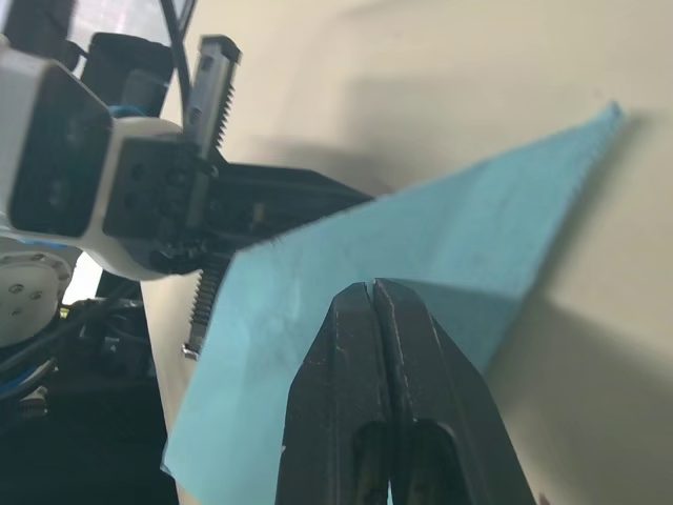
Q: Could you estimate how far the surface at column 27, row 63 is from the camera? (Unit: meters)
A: Approximately 0.094 m.
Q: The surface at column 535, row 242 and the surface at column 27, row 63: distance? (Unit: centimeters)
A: Approximately 12.3 cm.
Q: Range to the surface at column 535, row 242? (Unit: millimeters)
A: Approximately 91 mm.
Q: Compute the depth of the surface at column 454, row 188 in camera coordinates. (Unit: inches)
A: Approximately 4.2 in.
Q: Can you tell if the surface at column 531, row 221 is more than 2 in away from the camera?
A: Yes.
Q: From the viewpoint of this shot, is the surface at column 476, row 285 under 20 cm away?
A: Yes.
